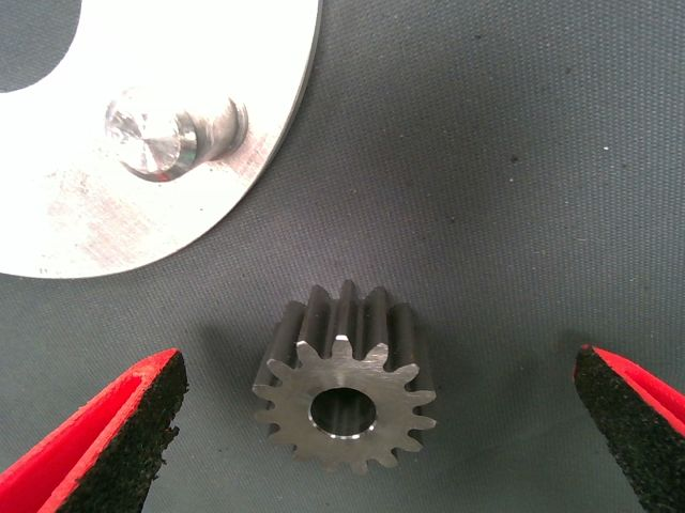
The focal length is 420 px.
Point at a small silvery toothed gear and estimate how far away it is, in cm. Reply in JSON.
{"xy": [344, 382], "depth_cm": 8.8}
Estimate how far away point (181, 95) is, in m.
0.064
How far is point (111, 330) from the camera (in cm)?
11.7
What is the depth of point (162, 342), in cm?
11.8
